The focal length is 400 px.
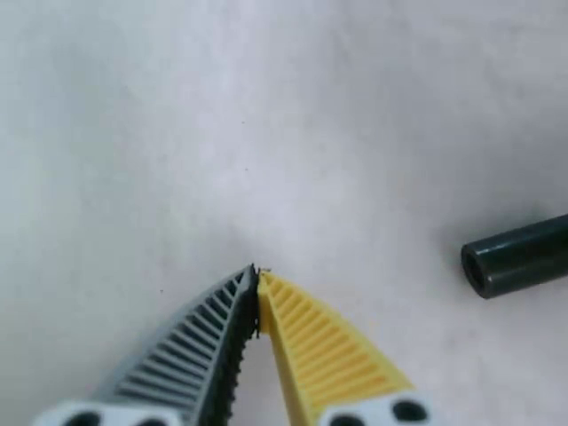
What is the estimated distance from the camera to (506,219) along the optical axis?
0.14 meters

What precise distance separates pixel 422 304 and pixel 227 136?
0.10 metres

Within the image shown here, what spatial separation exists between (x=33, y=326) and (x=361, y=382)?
14.8 centimetres

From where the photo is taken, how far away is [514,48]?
150 millimetres

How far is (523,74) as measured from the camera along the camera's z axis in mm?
149

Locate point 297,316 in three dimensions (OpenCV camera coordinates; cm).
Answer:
(0.3, 2.8, 10.9)

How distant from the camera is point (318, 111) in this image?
159mm

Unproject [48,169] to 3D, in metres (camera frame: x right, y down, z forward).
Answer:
(-0.104, -0.020, 0.176)

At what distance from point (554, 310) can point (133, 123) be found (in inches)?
6.97

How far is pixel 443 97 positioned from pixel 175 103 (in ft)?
0.35

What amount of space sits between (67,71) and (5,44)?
3.9 cm

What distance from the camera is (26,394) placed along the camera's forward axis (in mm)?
166

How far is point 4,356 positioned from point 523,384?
0.20 m

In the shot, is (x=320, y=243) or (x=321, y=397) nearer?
(x=321, y=397)

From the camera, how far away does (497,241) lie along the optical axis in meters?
0.14

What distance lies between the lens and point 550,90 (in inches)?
5.75

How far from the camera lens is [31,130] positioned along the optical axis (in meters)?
0.18

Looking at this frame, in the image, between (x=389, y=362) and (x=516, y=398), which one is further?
(x=516, y=398)

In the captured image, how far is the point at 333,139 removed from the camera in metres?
0.16

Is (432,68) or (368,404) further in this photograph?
(432,68)

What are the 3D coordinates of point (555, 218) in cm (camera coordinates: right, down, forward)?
(9.2, 0.1, 13.6)
